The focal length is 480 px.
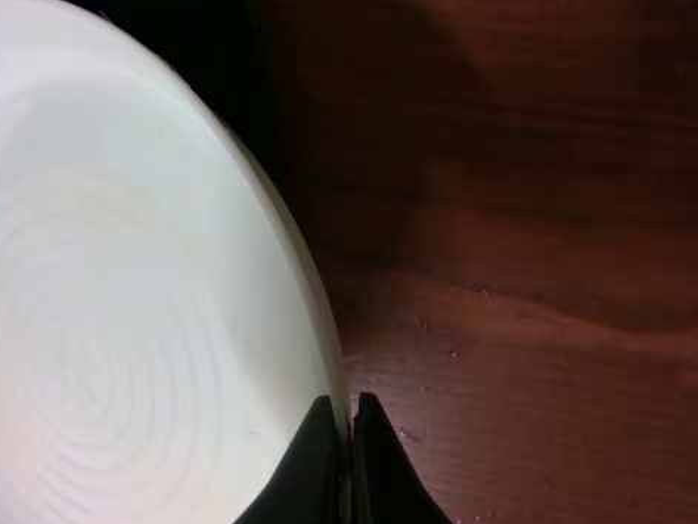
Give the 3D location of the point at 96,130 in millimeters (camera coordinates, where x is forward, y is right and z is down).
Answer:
(130, -69, -36)

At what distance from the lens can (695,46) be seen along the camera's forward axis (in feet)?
0.525

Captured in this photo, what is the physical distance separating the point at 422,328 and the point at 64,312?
0.120 meters

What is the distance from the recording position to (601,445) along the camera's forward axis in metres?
0.175

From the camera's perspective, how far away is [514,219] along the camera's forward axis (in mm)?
172

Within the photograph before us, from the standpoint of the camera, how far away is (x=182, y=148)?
0.402 ft

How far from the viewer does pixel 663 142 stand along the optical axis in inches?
6.46

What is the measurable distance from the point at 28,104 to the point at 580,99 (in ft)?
0.574

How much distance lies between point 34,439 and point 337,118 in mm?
151

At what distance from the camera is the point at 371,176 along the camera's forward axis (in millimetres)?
176

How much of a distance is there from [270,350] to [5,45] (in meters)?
0.112

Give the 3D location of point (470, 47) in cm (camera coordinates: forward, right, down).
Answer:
(16.8, 4.3, -7.5)

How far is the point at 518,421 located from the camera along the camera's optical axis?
0.178 meters

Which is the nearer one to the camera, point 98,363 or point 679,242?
point 98,363

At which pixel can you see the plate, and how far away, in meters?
(93, 292), 0.140 meters

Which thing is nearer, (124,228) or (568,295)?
(124,228)

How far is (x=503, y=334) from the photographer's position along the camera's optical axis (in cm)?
17.6
